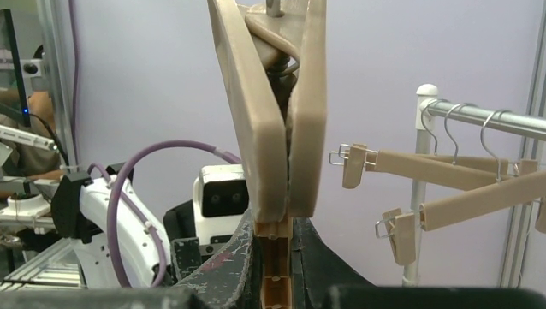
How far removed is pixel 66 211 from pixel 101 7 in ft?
1.59

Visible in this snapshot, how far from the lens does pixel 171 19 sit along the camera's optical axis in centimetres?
79.4

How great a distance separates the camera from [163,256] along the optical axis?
412mm

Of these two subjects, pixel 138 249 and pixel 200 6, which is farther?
pixel 200 6

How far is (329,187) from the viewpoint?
0.84 metres

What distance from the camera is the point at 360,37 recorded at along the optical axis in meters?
0.75

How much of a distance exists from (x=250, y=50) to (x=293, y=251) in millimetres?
57

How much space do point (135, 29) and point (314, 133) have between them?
82.7cm

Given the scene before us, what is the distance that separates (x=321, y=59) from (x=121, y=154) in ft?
2.83

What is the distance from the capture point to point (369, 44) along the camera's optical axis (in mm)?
754

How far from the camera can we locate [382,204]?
2.728 feet

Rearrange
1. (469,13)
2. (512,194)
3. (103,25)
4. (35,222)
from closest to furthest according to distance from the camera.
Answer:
(512,194) < (469,13) < (103,25) < (35,222)

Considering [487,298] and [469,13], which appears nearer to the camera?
[487,298]

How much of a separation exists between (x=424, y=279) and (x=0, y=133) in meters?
1.00

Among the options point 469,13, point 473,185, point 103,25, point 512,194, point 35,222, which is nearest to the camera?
point 512,194

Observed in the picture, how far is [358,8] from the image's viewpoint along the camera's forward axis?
0.74m

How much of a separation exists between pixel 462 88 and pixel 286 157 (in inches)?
30.70

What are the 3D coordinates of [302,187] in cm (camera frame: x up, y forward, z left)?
(-0.8, 9.1, -0.7)

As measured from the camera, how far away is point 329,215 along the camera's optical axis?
854mm

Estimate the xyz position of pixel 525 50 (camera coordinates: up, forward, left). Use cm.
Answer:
(20.9, 71.4, -50.6)

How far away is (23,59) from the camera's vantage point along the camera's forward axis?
2.530 feet

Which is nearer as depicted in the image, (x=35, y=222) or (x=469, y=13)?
(x=469, y=13)

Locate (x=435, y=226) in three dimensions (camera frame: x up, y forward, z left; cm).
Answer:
(-7.3, 36.7, -16.6)
